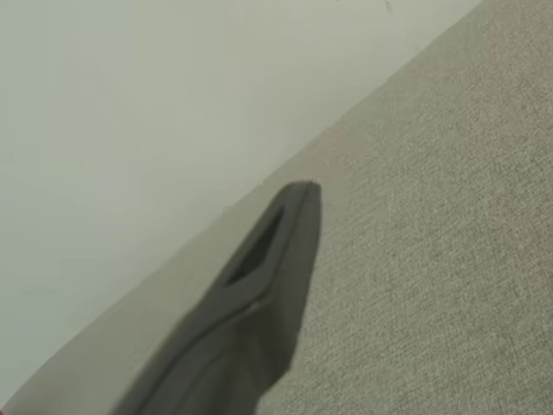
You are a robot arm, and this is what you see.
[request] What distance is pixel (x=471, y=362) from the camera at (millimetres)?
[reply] about 216 mm
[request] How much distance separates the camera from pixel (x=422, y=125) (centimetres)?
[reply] about 33.5 cm
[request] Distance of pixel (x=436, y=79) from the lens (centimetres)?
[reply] about 36.1 cm
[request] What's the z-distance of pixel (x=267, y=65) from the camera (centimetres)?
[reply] about 61.5 cm
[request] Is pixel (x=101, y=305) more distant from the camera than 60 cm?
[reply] yep
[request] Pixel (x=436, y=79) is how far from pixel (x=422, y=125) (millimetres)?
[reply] about 43 mm
